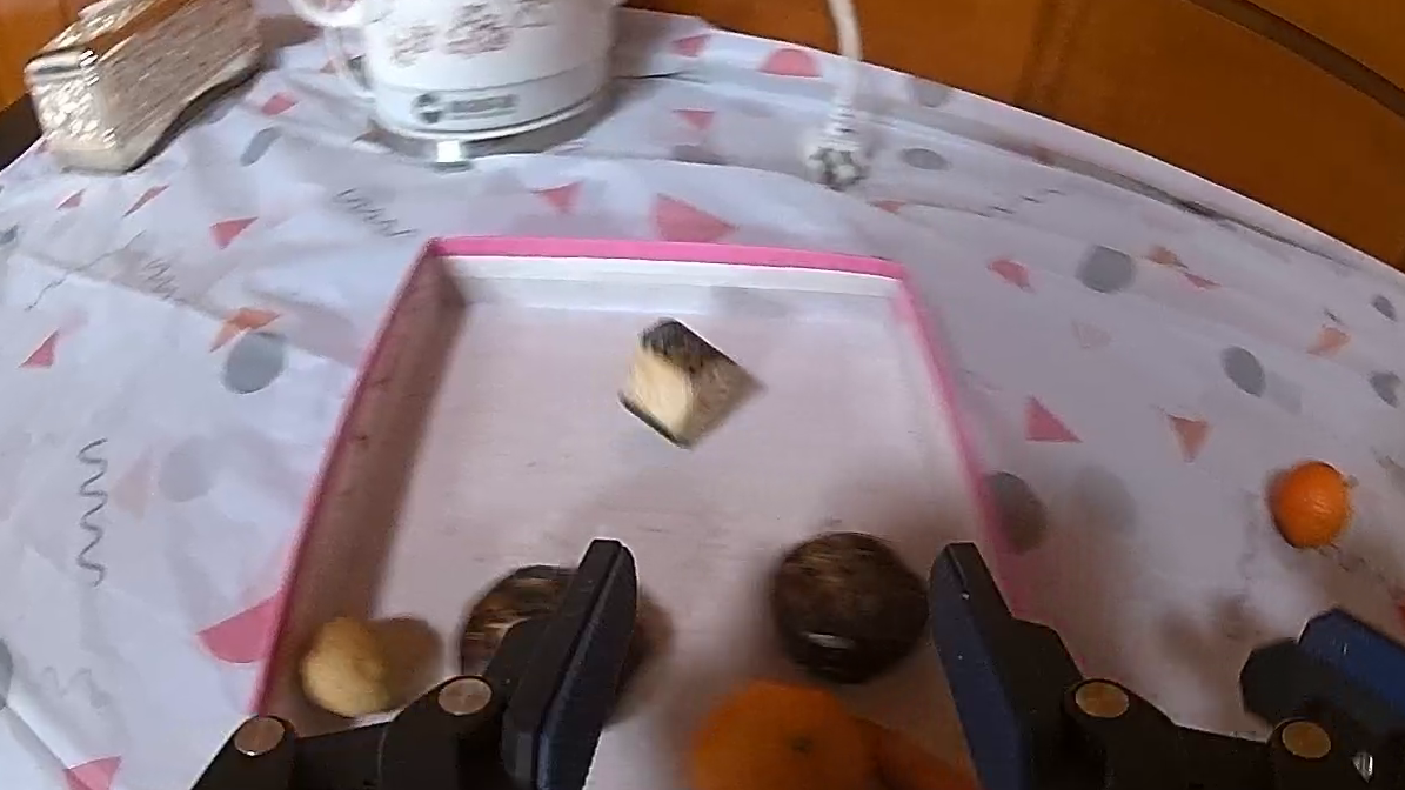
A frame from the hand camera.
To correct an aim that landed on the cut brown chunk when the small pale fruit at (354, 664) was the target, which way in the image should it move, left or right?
left
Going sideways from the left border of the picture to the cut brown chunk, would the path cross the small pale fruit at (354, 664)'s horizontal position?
yes
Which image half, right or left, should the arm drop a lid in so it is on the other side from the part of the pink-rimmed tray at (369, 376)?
right
